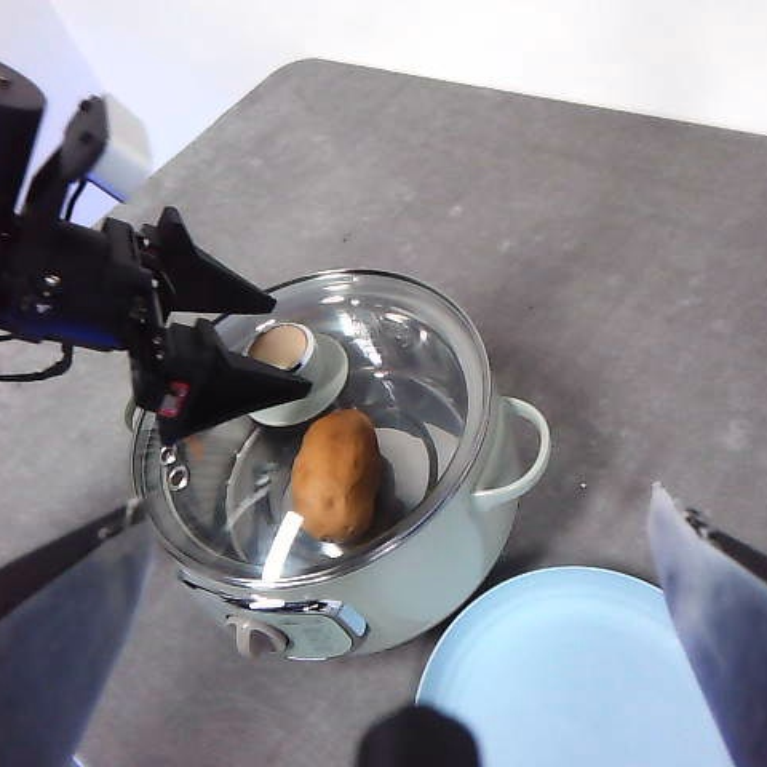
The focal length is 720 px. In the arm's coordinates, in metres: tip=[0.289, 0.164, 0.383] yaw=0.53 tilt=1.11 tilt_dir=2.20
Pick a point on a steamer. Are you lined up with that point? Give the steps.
Steamer: pixel (427, 560)
Where the gripper would land, going straight down: below the picture
Offset right in the picture ≈ -0.037 m
Offset up in the picture ≈ 0.131 m
Picture right, in the arm's axes = (cos(yaw), sin(yaw)) = (cos(0.53), sin(0.53)) = (0.863, 0.506)
Picture up, in the arm's axes = (-sin(yaw), cos(yaw)) = (-0.506, 0.863)
Move = offset right × picture right + offset up × picture up = -0.037 × (0.863, 0.506) + 0.131 × (-0.506, 0.863) = (-0.098, 0.094) m
Target = tip + move = (0.289, 0.164) + (-0.098, 0.094) = (0.191, 0.258) m
Distance to move = √((-0.098)² + 0.094²) = 0.136 m
Lined up (within 0.02 m)? 0.136 ≥ 0.02, so no
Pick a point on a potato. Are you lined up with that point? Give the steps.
Potato: pixel (337, 470)
Where the gripper would land, going straight down: below the picture
Offset right in the picture ≈ -0.094 m
Offset up in the picture ≈ 0.197 m
Picture right, in the arm's axes = (cos(yaw), sin(yaw)) = (cos(0.53), sin(0.53)) = (0.863, 0.506)
Picture up, in the arm's axes = (-sin(yaw), cos(yaw)) = (-0.506, 0.863)
Move = offset right × picture right + offset up × picture up = -0.094 × (0.863, 0.506) + 0.197 × (-0.506, 0.863) = (-0.181, 0.122) m
Target = tip + move = (0.289, 0.164) + (-0.181, 0.122) = (0.108, 0.286) m
Distance to move = √((-0.181)² + 0.122²) = 0.218 m
Lined up (within 0.02 m)? 0.218 ≥ 0.02, so no
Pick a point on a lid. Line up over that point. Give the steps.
Lid: pixel (411, 358)
Where the gripper would land, going straight down: below the picture
Offset right in the picture ≈ -0.047 m
Offset up in the picture ≈ 0.294 m
Picture right, in the arm's axes = (cos(yaw), sin(yaw)) = (cos(0.53), sin(0.53)) = (0.863, 0.506)
Picture up, in the arm's axes = (-sin(yaw), cos(yaw)) = (-0.506, 0.863)
Move = offset right × picture right + offset up × picture up = -0.047 × (0.863, 0.506) + 0.294 × (-0.506, 0.863) = (-0.189, 0.230) m
Target = tip + move = (0.289, 0.164) + (-0.189, 0.230) = (0.100, 0.394) m
Distance to move = √((-0.189)² + 0.230²) = 0.298 m
Lined up before the move (within 0.02 m)? 0.298 ≥ 0.02, so no
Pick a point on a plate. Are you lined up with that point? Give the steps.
Plate: pixel (569, 673)
Where the gripper would land, going straight down: below the picture
Offset right in the picture ≈ 0.038 m
Offset up in the picture ≈ 0.096 m
Picture right, in the arm's axes = (cos(yaw), sin(yaw)) = (cos(0.53), sin(0.53)) = (0.863, 0.506)
Picture up, in the arm's axes = (-sin(yaw), cos(yaw)) = (-0.506, 0.863)
Move = offset right × picture right + offset up × picture up = 0.038 × (0.863, 0.506) + 0.096 × (-0.506, 0.863) = (-0.016, 0.102) m
Target = tip + move = (0.289, 0.164) + (-0.016, 0.102) = (0.273, 0.266) m
Distance to move = √((-0.016)² + 0.102²) = 0.103 m
Lined up (within 0.02 m)? 0.103 ≥ 0.02, so no
